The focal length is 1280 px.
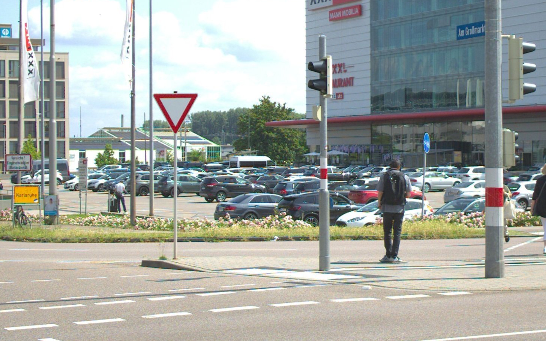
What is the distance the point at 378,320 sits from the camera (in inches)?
486

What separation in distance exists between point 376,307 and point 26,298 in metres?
5.08

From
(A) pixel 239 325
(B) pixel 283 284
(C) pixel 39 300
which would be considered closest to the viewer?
(A) pixel 239 325

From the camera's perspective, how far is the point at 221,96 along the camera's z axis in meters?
23.1

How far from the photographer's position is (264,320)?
1260cm

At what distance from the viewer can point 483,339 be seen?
10914 millimetres

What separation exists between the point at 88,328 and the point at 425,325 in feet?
10.9

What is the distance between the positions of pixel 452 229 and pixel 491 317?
20346 millimetres

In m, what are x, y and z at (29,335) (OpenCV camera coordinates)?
(-2.32, 1.57, 12.32)

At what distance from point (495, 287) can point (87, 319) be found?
16.8 feet

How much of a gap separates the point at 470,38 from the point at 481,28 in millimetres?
444

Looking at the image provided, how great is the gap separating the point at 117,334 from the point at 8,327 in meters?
1.48

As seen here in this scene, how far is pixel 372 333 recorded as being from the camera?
11.3m

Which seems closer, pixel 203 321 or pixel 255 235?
pixel 203 321

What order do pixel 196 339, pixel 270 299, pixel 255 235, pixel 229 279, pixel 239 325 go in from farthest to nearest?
pixel 255 235 → pixel 229 279 → pixel 270 299 → pixel 239 325 → pixel 196 339

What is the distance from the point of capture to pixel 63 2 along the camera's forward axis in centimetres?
5482

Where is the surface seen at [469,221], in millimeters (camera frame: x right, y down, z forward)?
(5768, 1499, 37636)

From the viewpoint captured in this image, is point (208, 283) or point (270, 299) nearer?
point (270, 299)

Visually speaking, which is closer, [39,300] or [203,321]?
[203,321]

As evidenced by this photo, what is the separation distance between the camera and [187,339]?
11.4m

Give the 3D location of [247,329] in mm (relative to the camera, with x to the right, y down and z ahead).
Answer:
(-235, 1477, 11986)

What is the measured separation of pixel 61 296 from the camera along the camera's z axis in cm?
1660

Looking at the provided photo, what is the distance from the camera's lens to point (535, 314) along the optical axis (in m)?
12.6
